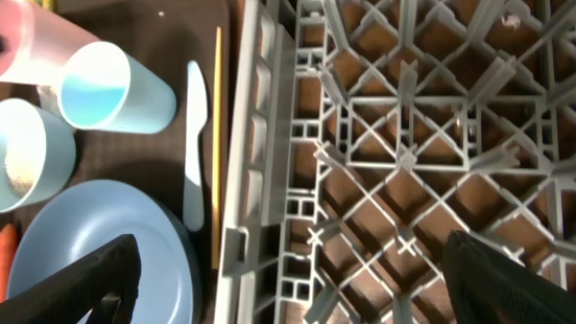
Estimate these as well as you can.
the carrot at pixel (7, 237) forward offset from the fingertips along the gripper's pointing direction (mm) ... 223
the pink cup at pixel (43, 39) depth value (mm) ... 289
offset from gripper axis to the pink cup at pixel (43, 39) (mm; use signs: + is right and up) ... -213, +28
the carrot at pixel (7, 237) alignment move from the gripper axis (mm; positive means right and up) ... -319, -189
